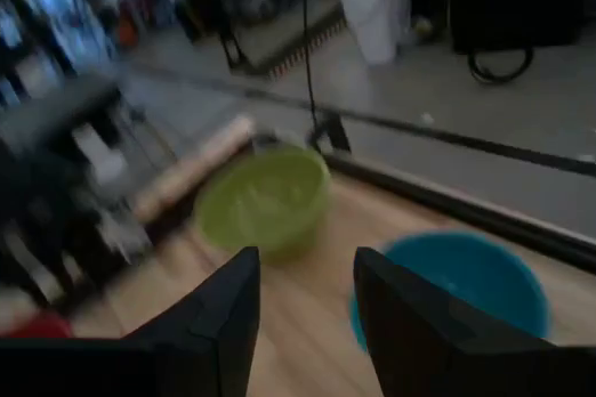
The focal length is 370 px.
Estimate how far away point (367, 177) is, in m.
0.55
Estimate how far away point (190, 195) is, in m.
0.69
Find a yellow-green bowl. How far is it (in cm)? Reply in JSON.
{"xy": [266, 202], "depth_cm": 56.5}
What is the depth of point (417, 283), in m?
0.08
